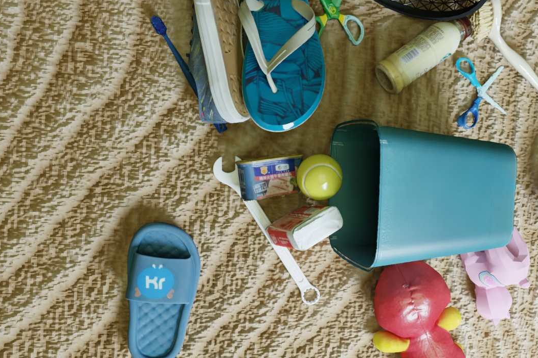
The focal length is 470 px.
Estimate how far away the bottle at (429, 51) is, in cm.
73.1
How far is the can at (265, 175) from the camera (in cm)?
69.2
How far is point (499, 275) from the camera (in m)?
0.718
